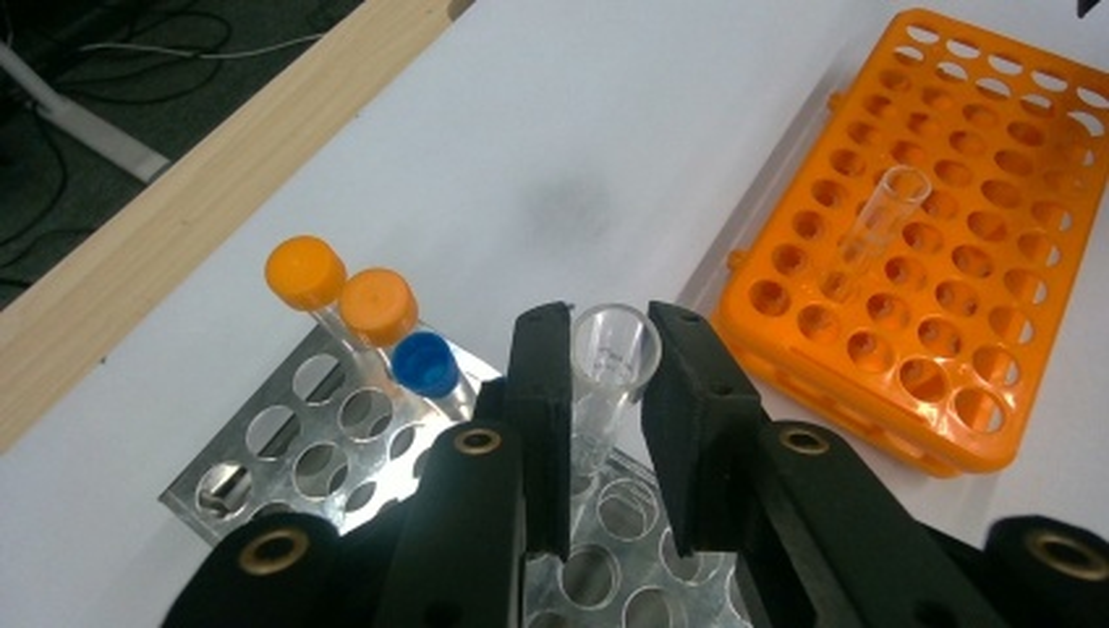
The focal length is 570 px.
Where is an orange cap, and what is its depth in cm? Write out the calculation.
Location: (307, 270)
Edges: (282, 298), (330, 250)
Size in pixels = √((330 - 282)² + (298 - 250)²) = 68 px
True size ≈ 2.0 cm
Distance from the camera = focal length · true size / size in pixels = 570 · 2.0 / 68 = 16.8 cm
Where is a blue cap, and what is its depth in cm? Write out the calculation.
Location: (425, 367)
Edges: (393, 365), (456, 365)
Size in pixels = 456 - 393 = 63 px
True size ≈ 1.7 cm
Distance from the camera = focal length · true size / size in pixels = 570 · 1.7 / 63 = 15.4 cm
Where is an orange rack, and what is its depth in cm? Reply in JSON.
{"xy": [914, 359], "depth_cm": 23.1}
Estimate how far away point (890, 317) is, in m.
0.24
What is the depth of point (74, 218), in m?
1.19
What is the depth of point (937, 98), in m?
0.30
